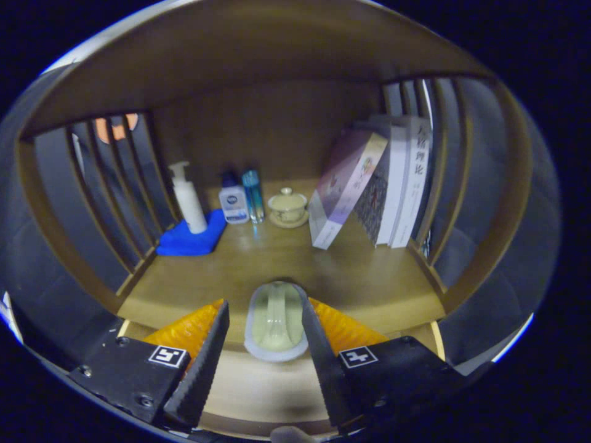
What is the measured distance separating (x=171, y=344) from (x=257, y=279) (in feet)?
0.775

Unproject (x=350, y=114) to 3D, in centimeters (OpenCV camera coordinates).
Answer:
(12.6, -25.9, 34.9)

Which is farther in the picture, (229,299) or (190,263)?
(190,263)

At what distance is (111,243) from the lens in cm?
22.1

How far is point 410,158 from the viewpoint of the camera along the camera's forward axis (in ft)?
0.824

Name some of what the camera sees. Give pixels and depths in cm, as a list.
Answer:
- little lidded cup (288, 206): 39.7 cm
- small white bottle (233, 203): 42.5 cm
- blue cloth (191, 241): 35.9 cm
- white pump bottle (188, 197): 36.5 cm
- brown worktop (274, 258): 34.7 cm

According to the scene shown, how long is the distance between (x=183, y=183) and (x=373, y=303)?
42.0cm

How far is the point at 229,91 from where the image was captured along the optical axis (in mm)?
304

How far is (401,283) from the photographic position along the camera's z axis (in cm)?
26.9

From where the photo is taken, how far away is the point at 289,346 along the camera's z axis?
166mm

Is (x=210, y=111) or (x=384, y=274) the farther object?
(x=210, y=111)

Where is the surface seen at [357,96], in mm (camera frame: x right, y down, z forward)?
(146, -302, 323)

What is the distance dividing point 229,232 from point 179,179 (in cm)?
17.4

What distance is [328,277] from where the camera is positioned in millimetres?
297

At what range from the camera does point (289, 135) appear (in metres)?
0.376

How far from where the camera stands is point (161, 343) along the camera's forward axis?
0.064 metres

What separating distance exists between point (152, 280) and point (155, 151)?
0.332m

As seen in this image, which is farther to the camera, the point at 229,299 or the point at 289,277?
the point at 289,277
